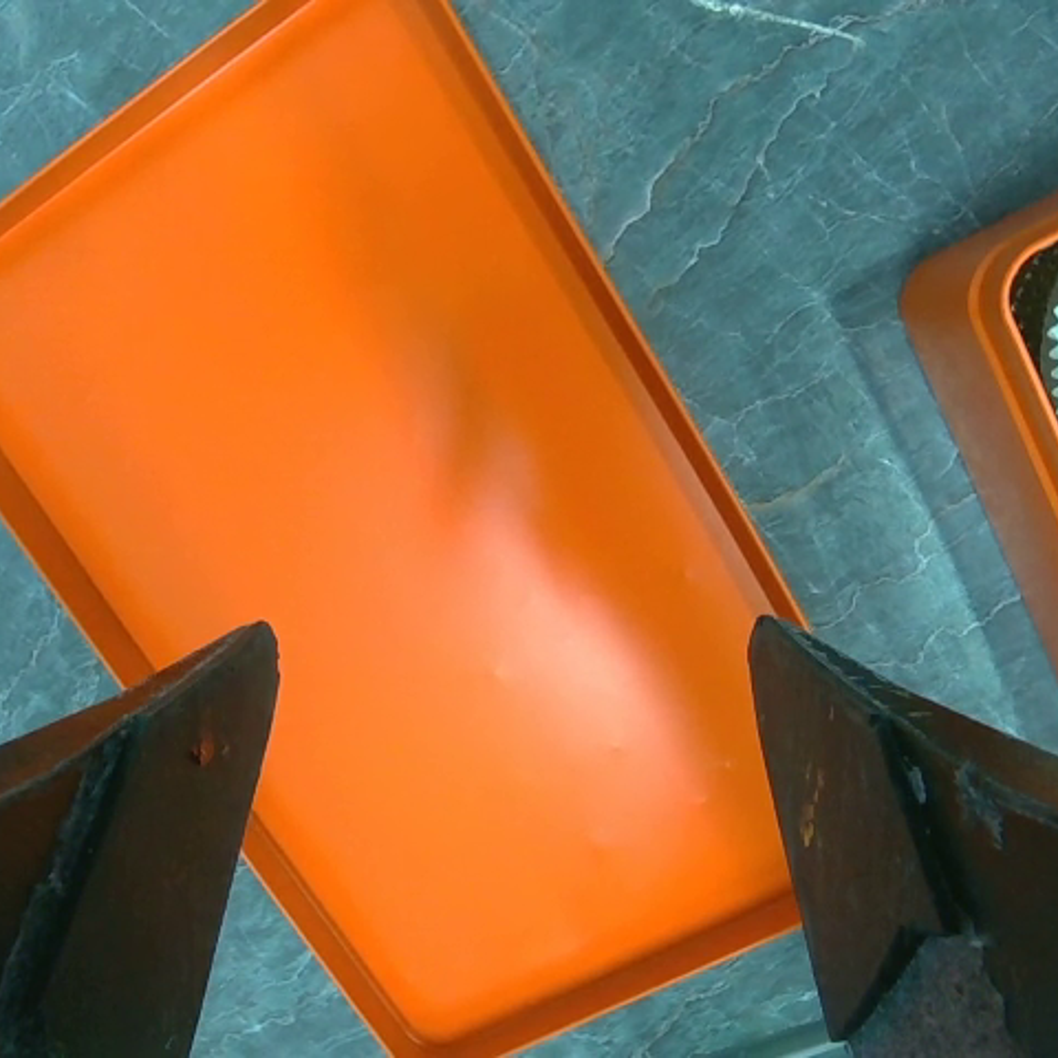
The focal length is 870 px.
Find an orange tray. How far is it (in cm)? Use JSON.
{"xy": [292, 358], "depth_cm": 26.7}
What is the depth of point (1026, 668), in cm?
26.8
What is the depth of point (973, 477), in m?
0.255
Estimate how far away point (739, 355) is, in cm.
25.5
